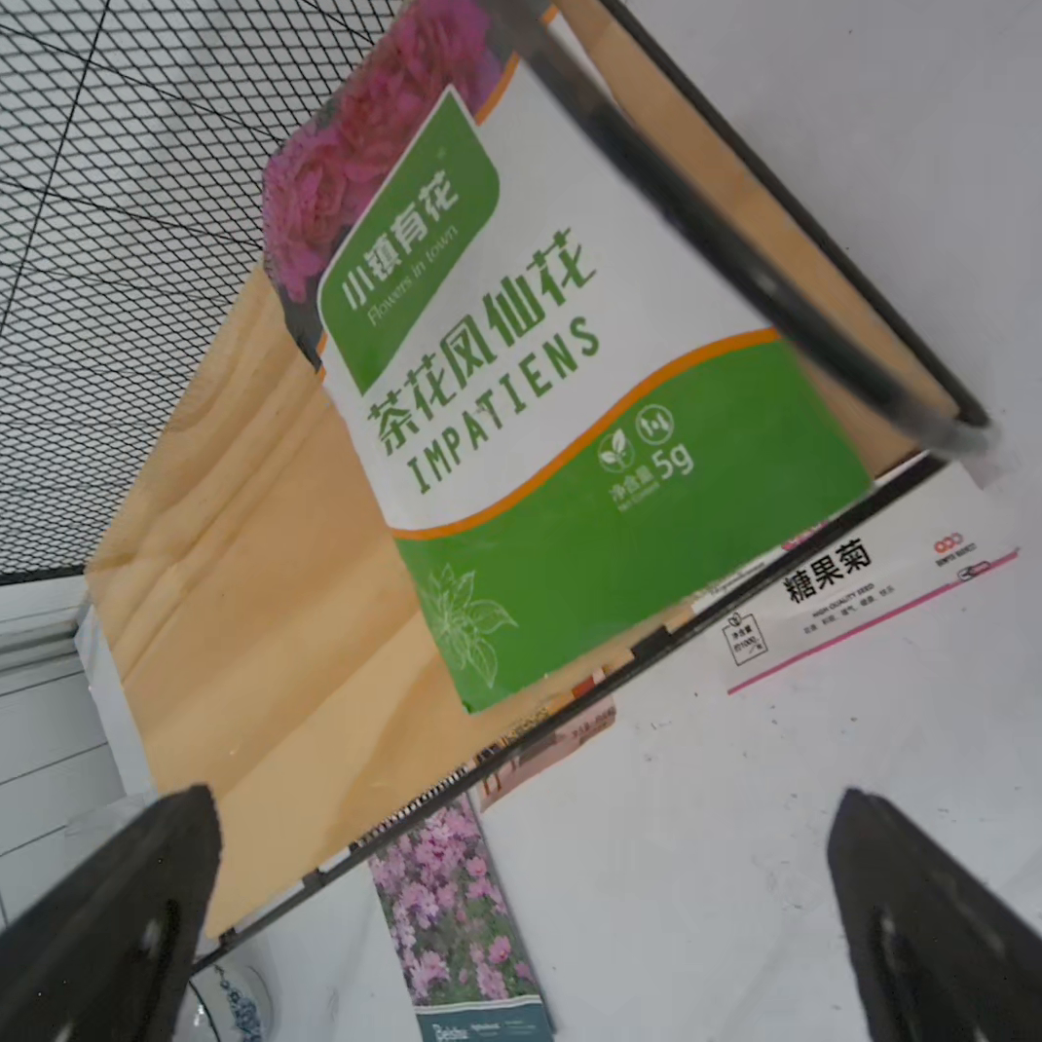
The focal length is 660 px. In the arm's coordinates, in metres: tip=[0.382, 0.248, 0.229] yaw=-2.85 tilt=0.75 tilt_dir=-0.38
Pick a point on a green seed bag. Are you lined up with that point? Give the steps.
Green seed bag: at (584, 398)
Going straight down, the gripper lands at: (836, 581)
Offset right in the picture ≈ -0.017 m
Offset up in the picture ≈ 0.061 m
Picture right, in the arm's axes = (cos(yaw), sin(yaw)) = (cos(-2.85), sin(-2.85)) = (-0.958, -0.287)
Picture up, in the arm's axes = (-sin(yaw), cos(yaw)) = (0.287, -0.958)
Move = offset right × picture right + offset up × picture up = -0.017 × (-0.958, -0.287) + 0.061 × (0.287, -0.958) = (0.034, -0.054) m
Target = tip + move = (0.382, 0.248) + (0.034, -0.054) = (0.416, 0.194) m
Distance to move = √(0.034² + (-0.054)²) = 0.064 m
Lined up (within 0.02 m)? 0.064 ≥ 0.02, so no
